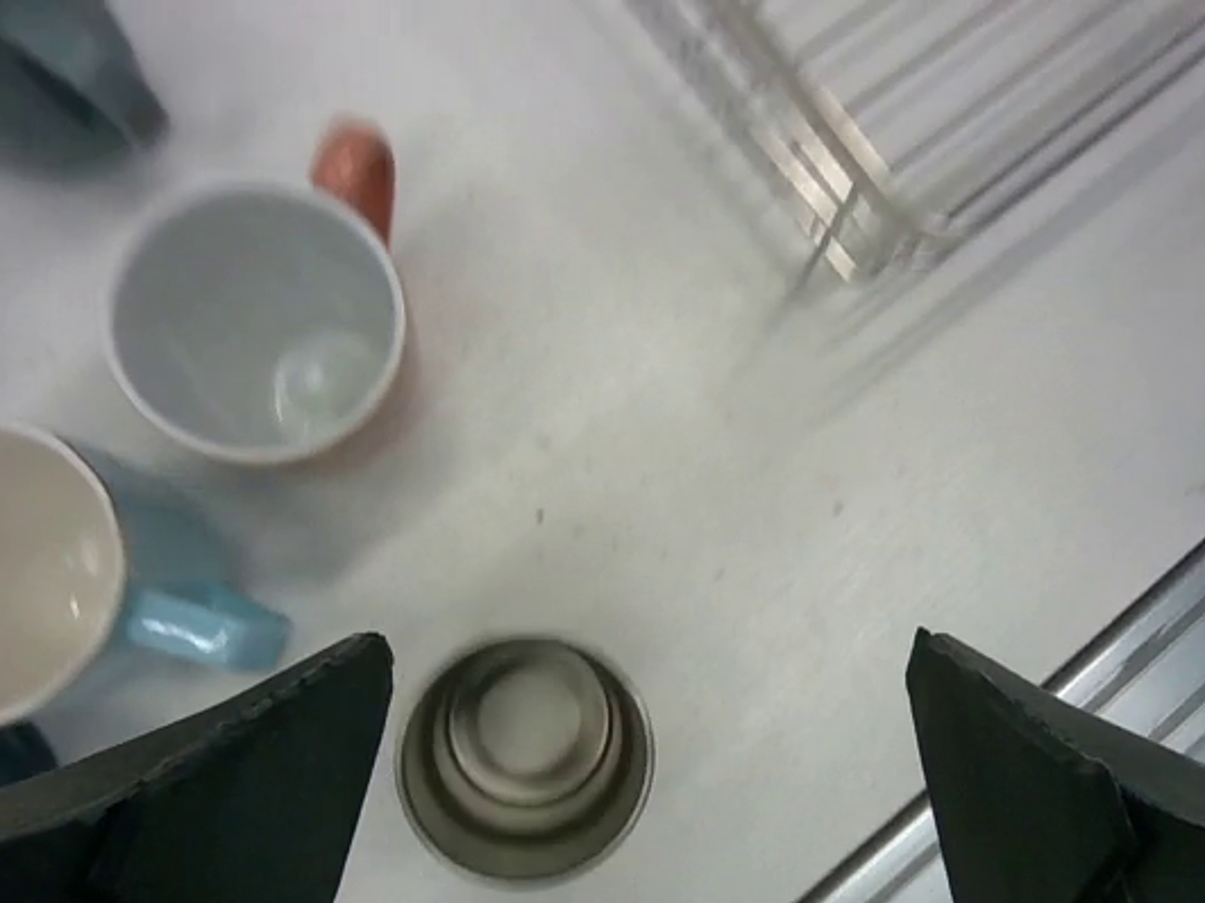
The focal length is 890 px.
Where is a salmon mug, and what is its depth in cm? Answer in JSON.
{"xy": [255, 327], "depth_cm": 31.7}
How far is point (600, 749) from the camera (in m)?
0.349
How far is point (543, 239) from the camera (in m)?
0.361
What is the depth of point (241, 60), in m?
0.347
